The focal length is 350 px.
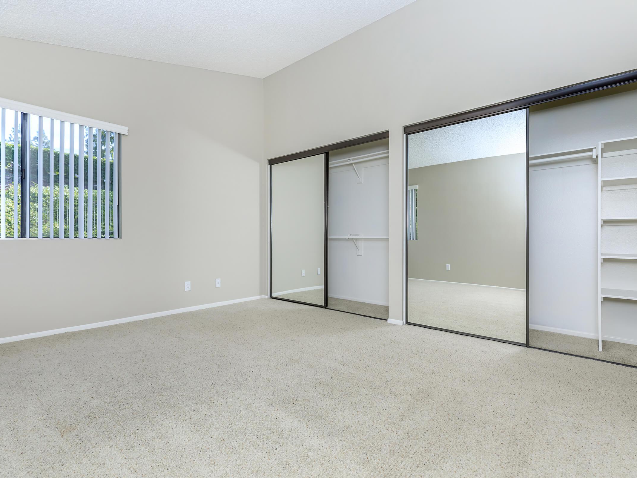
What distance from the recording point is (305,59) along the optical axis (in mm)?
4750

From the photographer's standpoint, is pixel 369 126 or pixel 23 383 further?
pixel 369 126

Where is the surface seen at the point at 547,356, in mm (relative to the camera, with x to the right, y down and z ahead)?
(1824, 937, 2750)

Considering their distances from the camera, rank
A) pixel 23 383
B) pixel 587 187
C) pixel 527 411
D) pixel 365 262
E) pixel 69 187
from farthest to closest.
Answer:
1. pixel 365 262
2. pixel 69 187
3. pixel 587 187
4. pixel 23 383
5. pixel 527 411

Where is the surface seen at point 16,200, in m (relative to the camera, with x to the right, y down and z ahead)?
(-2.86, -0.37, 3.34)

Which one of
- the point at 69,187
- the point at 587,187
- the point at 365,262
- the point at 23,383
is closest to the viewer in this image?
the point at 23,383

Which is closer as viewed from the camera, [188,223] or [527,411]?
[527,411]

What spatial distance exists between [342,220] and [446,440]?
10.4ft

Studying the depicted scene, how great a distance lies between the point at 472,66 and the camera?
3188mm

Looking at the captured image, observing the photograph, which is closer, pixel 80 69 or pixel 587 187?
pixel 587 187

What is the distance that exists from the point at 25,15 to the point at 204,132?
1.98 meters

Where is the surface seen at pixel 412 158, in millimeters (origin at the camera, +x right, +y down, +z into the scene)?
(998, -855, 3690)

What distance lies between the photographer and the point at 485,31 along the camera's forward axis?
309cm

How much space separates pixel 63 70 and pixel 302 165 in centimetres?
282

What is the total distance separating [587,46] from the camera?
102 inches

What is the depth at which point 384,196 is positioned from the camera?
4.22 meters

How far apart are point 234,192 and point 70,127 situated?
199 cm

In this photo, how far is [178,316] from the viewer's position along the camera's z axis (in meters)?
4.26

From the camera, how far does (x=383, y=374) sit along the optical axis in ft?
7.95

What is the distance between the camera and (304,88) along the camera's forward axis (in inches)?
188

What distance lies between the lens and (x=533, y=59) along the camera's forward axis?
2848mm

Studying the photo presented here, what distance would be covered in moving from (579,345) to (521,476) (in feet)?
6.85

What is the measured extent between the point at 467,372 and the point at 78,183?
408 cm
